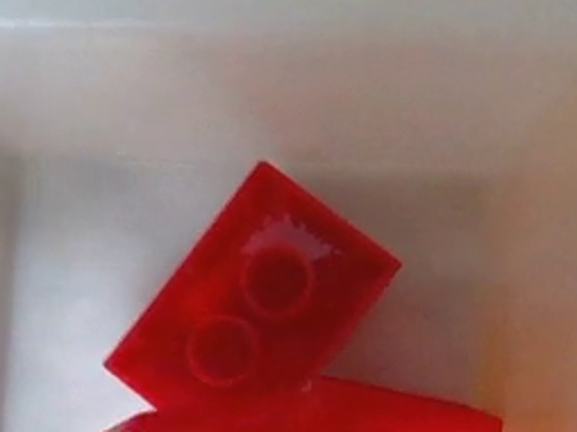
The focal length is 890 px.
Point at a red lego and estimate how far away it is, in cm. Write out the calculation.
Pixel: (269, 294)
Opposite edges: (185, 403), (331, 212)
Size in pixels = √((331 − 185)² + (403 − 212)²) = 240 px
Physical size ≈ 4.2 cm
Distance from the camera = focal length × physical size ÷ size in pixels = 890 × 4.2 ÷ 240 = 15.6 cm
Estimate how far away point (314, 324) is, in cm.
15.0
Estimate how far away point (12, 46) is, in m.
0.120
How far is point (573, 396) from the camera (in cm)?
10.7
